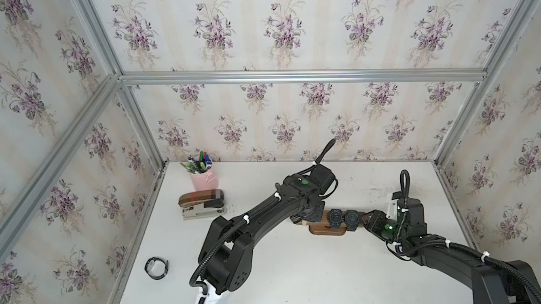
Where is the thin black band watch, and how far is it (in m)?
(149, 263), 0.899 m
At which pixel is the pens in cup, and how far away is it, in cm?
(200, 165), 103.4 cm
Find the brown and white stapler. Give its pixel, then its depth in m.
(204, 203), 1.022 m
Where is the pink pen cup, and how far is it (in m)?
(206, 180), 1.049 m
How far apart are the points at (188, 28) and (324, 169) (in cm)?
58.2
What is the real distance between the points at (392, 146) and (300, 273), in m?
0.664
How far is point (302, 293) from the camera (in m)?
0.908
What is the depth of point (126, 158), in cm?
102.4
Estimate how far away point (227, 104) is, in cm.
105.7
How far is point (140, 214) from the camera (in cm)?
110.3
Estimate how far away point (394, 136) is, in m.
1.184
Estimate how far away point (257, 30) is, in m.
0.883
